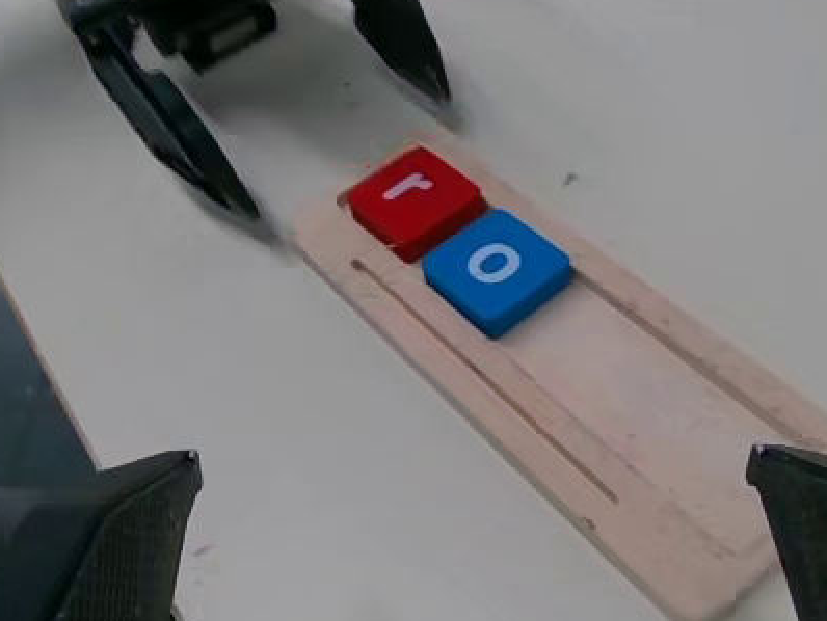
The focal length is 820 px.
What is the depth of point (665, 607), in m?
0.19
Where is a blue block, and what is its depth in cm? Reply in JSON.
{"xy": [497, 271], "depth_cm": 23.3}
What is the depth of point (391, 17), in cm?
27.9
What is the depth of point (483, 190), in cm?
26.3
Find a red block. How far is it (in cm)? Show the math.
Location: (418, 198)
Edges: (372, 232), (458, 173)
Apparent size = √((458 - 372)² + (232 - 173)²) = 104 px
Actual size ≈ 3.3 cm
Depth = focal length × actual size / apparent size = 820 × 3.3 / 104 = 26.0 cm
